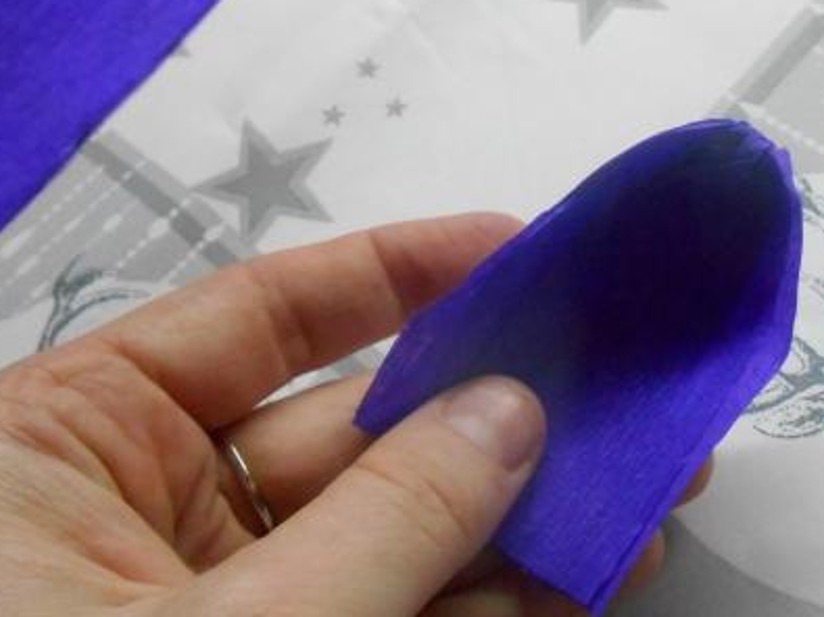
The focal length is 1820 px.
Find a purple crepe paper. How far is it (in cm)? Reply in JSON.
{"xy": [620, 340], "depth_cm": 26.9}
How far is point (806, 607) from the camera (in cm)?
27.7
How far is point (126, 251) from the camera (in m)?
0.325
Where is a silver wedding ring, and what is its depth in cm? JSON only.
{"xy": [249, 484], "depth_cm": 28.8}
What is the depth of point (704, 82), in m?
0.331
